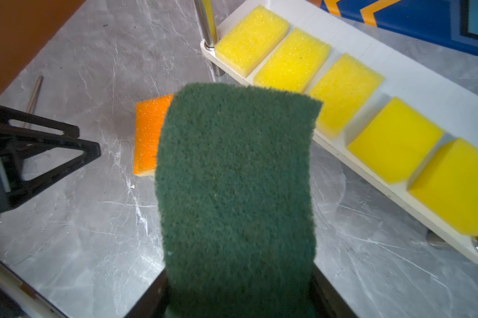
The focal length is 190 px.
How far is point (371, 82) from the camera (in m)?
0.263
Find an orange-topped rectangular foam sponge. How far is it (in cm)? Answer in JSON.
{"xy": [152, 109], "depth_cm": 30.3}
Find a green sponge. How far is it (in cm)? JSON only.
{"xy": [207, 136], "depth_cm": 8.3}
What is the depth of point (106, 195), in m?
0.334
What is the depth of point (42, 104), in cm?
40.1
